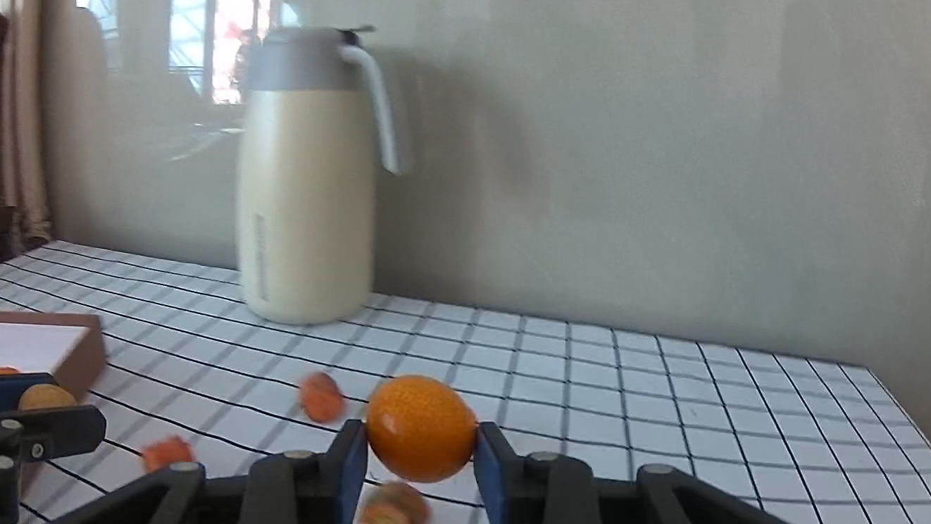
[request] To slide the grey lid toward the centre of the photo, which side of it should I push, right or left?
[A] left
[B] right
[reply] [A]
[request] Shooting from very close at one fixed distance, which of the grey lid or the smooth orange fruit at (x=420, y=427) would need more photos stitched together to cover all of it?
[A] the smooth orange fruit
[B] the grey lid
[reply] [B]
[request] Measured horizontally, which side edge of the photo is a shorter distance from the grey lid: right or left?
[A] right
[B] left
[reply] [B]
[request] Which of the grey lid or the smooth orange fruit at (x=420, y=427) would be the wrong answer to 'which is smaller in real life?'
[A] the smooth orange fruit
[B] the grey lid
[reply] [B]
